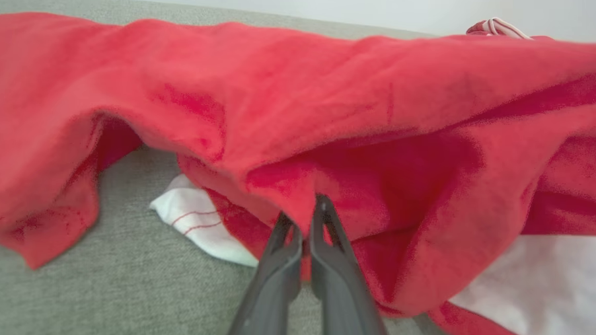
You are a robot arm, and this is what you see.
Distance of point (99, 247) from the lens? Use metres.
0.109 metres.
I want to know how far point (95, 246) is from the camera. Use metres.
0.109 metres.
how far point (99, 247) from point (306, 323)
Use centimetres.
7.5 centimetres.
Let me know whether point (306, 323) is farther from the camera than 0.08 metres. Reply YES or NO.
YES.
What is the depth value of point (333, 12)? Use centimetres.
50.8 centimetres.
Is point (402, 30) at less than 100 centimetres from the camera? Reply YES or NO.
YES.
